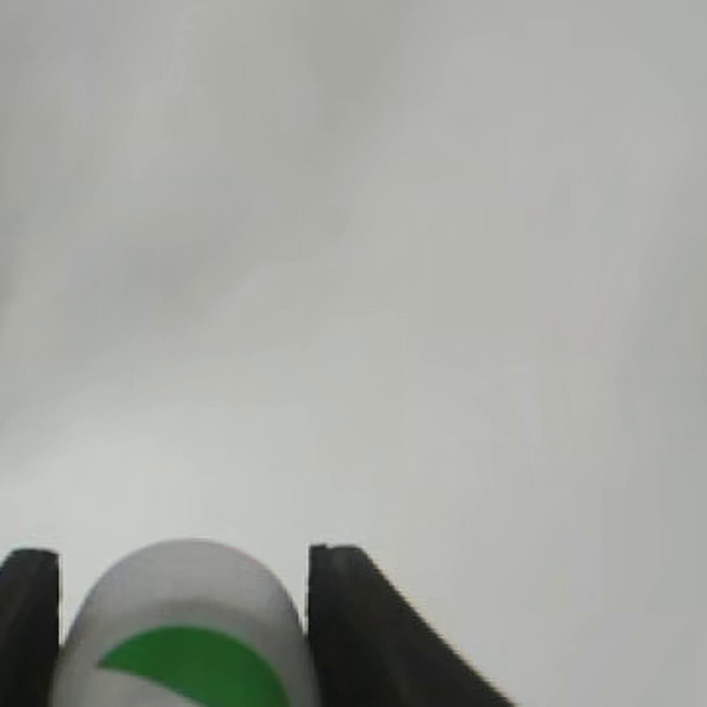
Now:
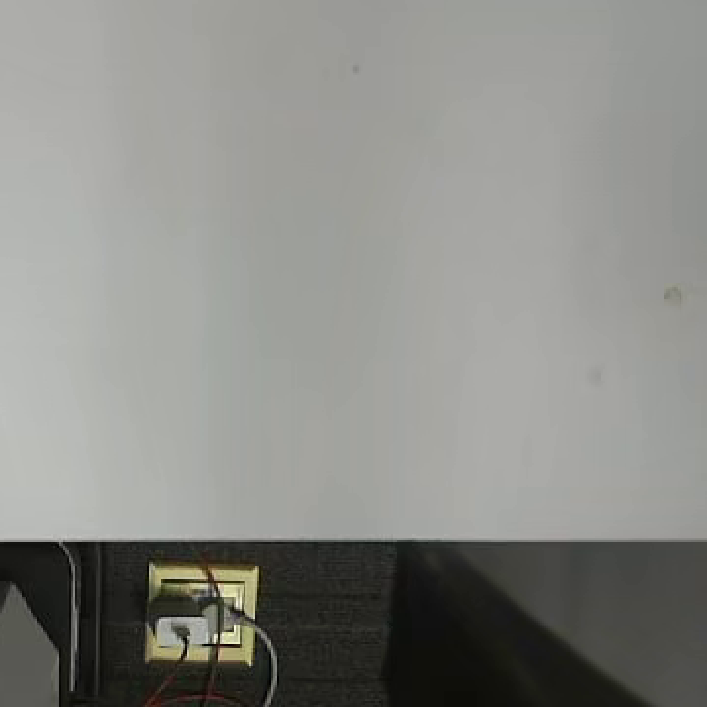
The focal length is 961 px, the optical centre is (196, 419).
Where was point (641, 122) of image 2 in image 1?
out of view
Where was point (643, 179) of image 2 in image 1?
out of view
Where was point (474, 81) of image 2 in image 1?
out of view
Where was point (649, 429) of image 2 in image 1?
out of view
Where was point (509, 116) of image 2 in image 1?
out of view
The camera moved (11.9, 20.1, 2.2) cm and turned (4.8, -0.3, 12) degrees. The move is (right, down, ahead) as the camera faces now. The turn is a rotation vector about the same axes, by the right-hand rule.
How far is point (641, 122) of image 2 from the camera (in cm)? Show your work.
In image 1: out of view, so can't triangulate
Estimated depth ≈ 33.0 cm
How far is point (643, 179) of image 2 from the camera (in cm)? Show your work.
In image 1: out of view, so can't triangulate
Estimated depth ≈ 33.3 cm
